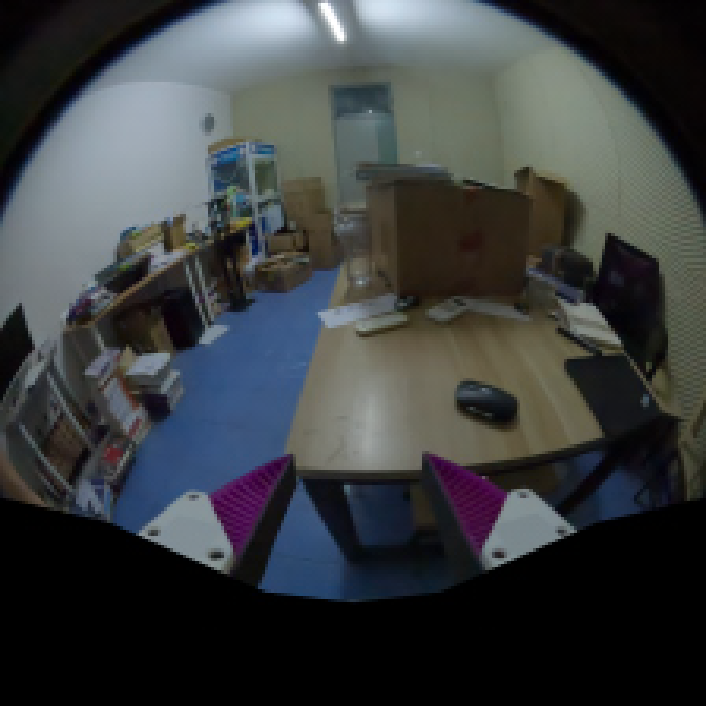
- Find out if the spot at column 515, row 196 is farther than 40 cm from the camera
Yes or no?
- yes
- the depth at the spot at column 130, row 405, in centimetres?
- about 116.4 cm
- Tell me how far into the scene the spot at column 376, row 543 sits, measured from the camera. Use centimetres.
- about 78.9 cm
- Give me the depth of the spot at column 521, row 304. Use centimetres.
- about 63.1 cm
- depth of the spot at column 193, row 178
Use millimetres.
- about 2333 mm
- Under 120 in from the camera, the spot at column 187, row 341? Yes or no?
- yes
